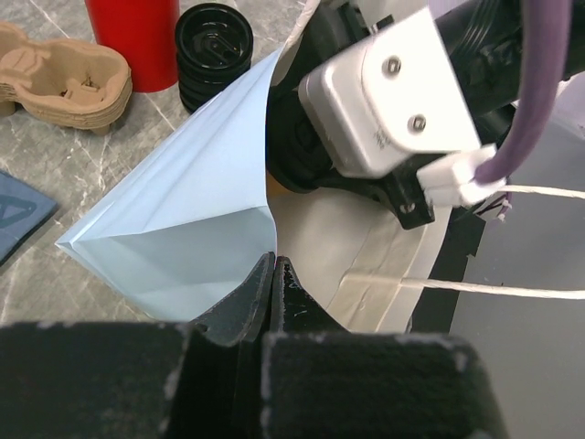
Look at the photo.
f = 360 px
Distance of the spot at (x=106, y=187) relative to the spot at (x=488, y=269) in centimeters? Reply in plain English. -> The spot at (x=488, y=269) and the spot at (x=106, y=187) sit about 48.8 centimeters from each other.
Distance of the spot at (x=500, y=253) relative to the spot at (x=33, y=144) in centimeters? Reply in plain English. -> The spot at (x=33, y=144) and the spot at (x=500, y=253) sit about 60.8 centimeters from each other.
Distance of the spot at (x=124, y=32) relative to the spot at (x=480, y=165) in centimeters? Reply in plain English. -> The spot at (x=480, y=165) and the spot at (x=124, y=32) sit about 43.8 centimeters from each other.
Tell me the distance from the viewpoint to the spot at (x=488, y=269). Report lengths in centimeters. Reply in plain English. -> The camera is separated from the spot at (x=488, y=269) by 47.0 centimeters.
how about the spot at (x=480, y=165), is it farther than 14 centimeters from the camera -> No
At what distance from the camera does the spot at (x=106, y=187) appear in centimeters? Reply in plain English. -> The camera's distance to the spot at (x=106, y=187) comes out to 40.9 centimeters.
